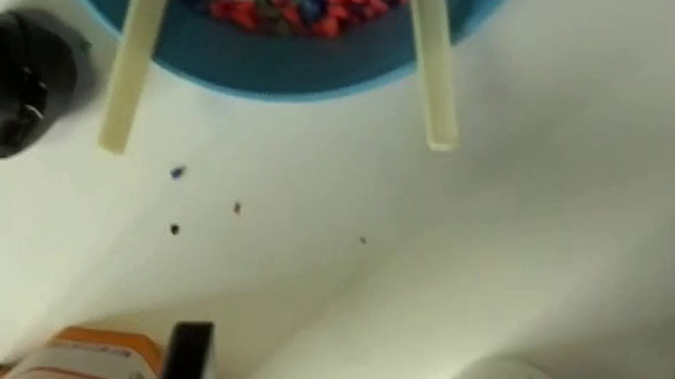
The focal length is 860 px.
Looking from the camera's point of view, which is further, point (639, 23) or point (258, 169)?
point (258, 169)

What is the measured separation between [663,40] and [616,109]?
0.03 m

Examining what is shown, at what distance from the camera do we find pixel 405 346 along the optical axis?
14.98 inches

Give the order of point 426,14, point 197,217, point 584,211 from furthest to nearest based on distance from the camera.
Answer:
point 197,217 → point 584,211 → point 426,14

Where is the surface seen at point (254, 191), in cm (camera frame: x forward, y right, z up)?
(36.7, -3.6, -0.1)

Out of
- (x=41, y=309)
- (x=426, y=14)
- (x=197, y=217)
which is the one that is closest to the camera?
(x=426, y=14)

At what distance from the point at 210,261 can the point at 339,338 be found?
68 millimetres

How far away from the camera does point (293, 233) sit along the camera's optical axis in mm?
371

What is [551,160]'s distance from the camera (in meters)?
0.35

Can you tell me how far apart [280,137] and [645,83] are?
0.14m

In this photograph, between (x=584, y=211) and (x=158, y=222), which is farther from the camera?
(x=158, y=222)

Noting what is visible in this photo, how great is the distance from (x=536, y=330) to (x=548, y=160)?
0.07 meters

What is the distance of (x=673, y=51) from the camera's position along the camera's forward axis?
328mm

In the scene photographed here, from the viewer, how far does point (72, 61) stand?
35.2 cm

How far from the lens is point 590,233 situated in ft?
1.16

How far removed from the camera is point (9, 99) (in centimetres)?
32.2

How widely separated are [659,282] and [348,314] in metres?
0.13

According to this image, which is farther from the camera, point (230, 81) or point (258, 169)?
point (258, 169)

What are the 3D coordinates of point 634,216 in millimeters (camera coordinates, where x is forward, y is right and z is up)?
(348, 117, -11)

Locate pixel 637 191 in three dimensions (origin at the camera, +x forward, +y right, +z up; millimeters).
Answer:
(345, 116, -2)

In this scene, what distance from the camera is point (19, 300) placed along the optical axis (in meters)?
0.40

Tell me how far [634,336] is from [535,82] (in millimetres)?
116

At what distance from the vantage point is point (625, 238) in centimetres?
35.1
